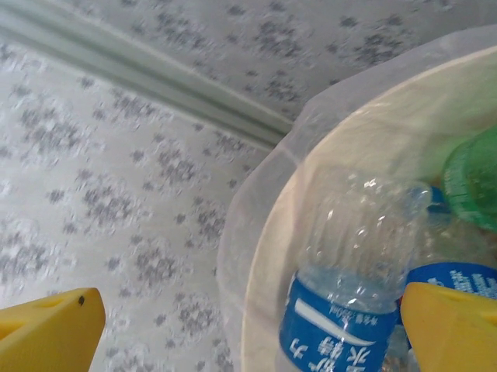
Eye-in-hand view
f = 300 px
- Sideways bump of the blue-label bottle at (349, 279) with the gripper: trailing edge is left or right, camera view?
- Left.
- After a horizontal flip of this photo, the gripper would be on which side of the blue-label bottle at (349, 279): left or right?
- Right.
